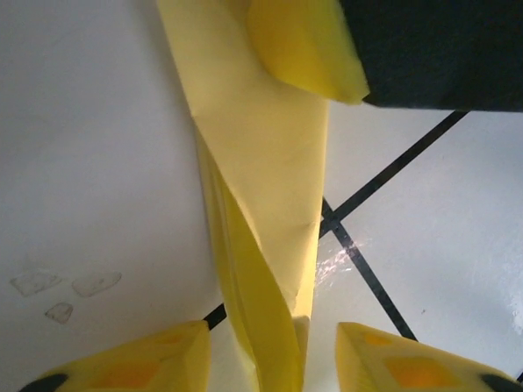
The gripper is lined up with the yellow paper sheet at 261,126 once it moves 0.3 cm to the left and 5.0 cm up.
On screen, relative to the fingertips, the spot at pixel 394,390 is lower.
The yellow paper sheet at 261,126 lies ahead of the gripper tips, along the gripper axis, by 3.0 cm.
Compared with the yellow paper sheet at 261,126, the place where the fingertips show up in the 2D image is lower.
